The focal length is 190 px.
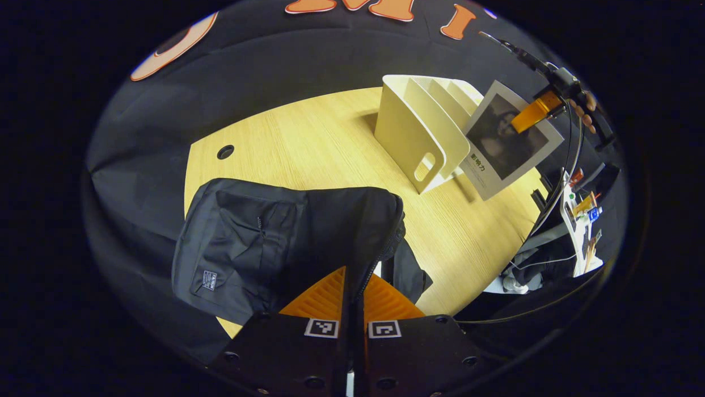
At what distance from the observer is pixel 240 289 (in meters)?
0.199

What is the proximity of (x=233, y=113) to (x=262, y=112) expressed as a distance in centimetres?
9.2

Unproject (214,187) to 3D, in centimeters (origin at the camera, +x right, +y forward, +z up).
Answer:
(-23.9, 24.7, 2.3)

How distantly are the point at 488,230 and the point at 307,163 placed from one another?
45.9 cm

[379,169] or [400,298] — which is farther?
[379,169]

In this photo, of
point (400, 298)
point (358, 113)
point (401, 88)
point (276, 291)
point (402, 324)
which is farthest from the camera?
point (358, 113)

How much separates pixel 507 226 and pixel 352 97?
24.41 inches

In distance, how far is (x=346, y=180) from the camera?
1.215ft

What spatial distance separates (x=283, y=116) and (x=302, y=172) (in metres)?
0.229

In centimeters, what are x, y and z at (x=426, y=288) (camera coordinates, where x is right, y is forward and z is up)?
(13.7, 27.7, -18.9)

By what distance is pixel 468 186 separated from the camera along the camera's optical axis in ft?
1.277

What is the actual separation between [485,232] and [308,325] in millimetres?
437

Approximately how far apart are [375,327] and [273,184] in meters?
0.345

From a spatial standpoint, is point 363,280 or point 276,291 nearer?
point 363,280

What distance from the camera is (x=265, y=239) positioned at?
0.846 ft

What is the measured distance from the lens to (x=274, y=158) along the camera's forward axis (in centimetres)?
37.2

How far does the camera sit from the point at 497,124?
0.693 ft

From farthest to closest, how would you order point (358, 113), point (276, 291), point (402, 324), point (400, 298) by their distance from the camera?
point (358, 113), point (276, 291), point (400, 298), point (402, 324)

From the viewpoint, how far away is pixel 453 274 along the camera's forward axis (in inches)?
11.67

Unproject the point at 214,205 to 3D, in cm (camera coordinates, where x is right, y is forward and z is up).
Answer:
(-23.9, 24.8, -1.3)

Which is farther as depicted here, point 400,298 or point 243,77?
point 243,77

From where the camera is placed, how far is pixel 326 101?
46.9cm

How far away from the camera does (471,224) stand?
13.60 inches
